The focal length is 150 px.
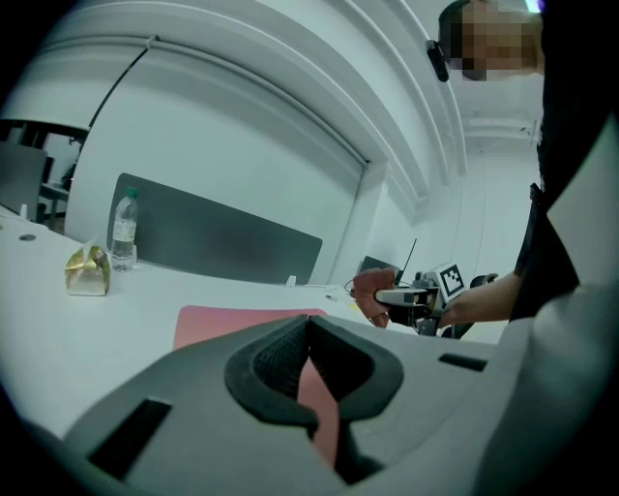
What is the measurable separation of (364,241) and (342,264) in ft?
0.80

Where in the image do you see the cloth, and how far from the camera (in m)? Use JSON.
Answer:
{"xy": [368, 291], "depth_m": 0.270}

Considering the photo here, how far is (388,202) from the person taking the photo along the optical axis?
116.3cm

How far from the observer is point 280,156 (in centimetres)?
74.0

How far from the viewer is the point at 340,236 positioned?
3.804 ft

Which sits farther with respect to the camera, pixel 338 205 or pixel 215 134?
pixel 338 205

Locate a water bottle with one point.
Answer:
(122, 232)

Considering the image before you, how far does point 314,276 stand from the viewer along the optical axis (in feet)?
3.56

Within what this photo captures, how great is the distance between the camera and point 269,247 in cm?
54.4

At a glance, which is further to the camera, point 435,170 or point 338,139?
point 435,170

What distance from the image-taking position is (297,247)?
616mm

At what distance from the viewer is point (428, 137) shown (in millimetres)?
986

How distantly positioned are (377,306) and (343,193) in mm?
987

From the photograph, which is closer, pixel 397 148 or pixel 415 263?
pixel 397 148

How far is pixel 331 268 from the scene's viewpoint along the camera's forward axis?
3.855 feet

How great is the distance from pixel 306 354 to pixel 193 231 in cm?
47.3

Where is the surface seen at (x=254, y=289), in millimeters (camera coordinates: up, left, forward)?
(-156, 200, 500)

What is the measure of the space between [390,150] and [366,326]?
1.43m

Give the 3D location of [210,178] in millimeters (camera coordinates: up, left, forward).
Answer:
(319, 468, 572)
